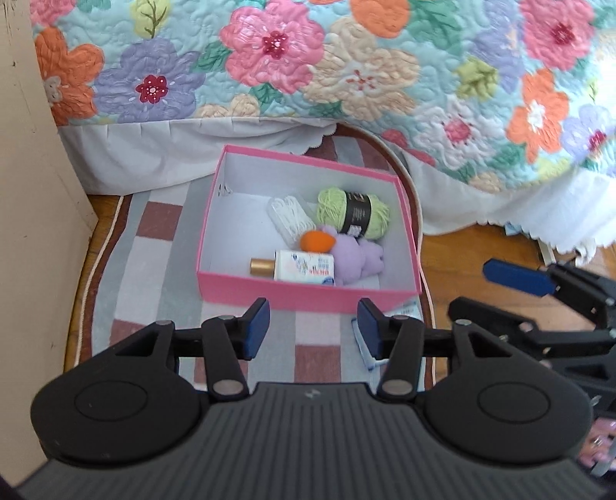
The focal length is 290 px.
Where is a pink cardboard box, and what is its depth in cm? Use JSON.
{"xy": [304, 294], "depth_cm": 34.2}
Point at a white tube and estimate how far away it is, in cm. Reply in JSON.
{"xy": [304, 267], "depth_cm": 38.6}
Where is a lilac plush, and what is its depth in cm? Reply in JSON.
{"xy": [356, 258], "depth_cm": 44.0}
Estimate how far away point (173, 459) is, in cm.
3.6
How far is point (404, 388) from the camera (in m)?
0.059
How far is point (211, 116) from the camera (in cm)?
40.7
